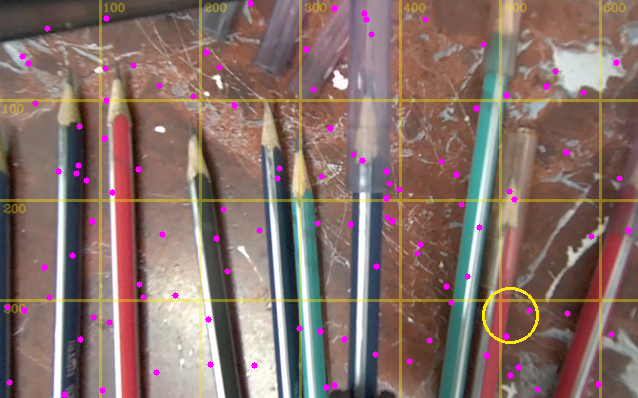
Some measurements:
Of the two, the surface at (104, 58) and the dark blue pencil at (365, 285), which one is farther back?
the surface at (104, 58)
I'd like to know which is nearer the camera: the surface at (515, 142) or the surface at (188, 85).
the surface at (515, 142)
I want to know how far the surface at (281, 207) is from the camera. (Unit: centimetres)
13.2 centimeters
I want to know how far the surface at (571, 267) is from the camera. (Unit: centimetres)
11.8 centimeters
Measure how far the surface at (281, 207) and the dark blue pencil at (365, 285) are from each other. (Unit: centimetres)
4.8 centimeters
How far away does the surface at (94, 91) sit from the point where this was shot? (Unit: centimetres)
14.9 centimeters
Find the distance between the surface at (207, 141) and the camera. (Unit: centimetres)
14.1 centimeters
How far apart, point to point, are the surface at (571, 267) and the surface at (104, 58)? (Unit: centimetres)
17.1 centimeters
